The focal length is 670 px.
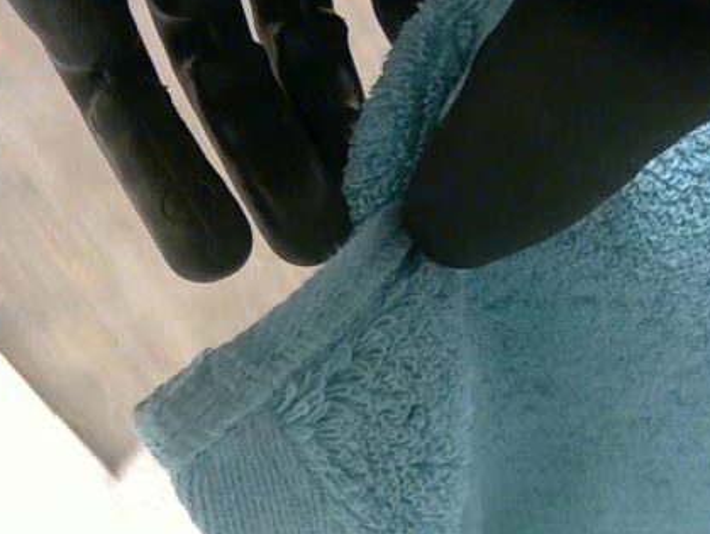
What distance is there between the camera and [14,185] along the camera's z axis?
2.046ft

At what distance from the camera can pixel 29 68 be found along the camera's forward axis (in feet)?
1.978

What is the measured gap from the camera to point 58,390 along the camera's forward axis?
68.0 cm

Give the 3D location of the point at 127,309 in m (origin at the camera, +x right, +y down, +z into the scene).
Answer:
(-0.227, 0.043, 0.676)

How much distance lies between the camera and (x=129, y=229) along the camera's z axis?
25.87 inches

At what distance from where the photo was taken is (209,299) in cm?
69.2

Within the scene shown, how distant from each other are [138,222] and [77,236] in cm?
5.8

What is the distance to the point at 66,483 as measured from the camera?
610 millimetres

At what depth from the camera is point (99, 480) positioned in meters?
0.665

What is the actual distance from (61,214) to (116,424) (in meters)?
0.225

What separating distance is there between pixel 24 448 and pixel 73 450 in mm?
76

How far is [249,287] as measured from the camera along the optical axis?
69.9 centimetres

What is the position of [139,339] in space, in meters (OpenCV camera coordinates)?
(-0.219, 0.074, 0.686)

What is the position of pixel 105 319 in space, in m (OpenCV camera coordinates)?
(-0.248, 0.053, 0.674)

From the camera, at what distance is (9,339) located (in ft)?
2.154
